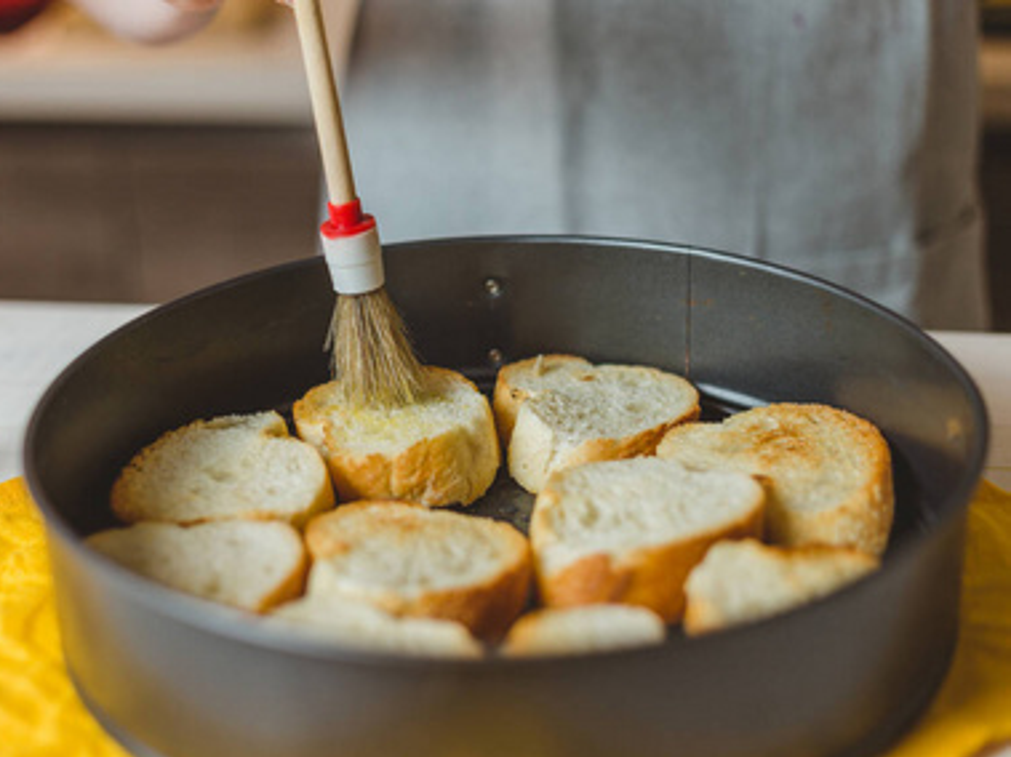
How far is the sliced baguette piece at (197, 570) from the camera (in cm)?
60.0
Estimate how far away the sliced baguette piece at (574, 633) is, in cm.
55.1
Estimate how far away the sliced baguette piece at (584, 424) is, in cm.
68.1
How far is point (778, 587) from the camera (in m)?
0.561
